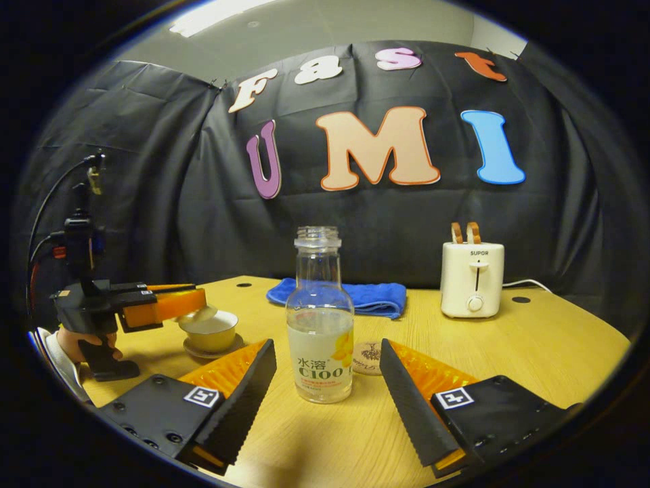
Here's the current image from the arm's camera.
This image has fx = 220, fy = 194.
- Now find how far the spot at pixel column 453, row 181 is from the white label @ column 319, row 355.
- Roughly 0.604 metres in a straight line.
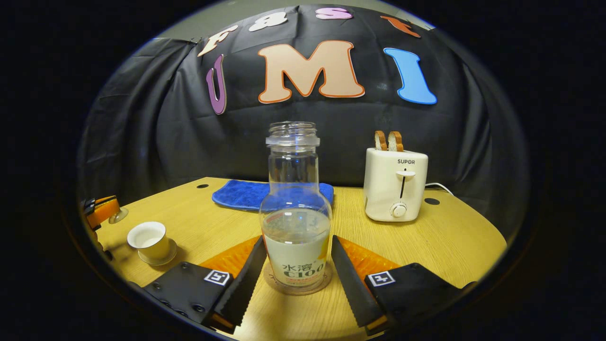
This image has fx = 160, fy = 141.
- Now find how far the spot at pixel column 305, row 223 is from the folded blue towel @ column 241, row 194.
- Roughly 0.337 metres in a straight line.
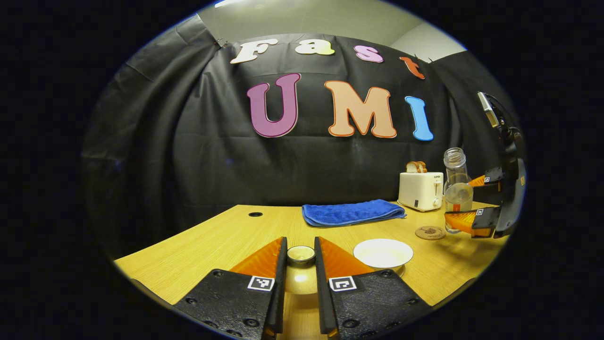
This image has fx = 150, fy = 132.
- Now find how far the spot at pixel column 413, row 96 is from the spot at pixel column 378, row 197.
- Roughly 0.677 metres in a straight line.
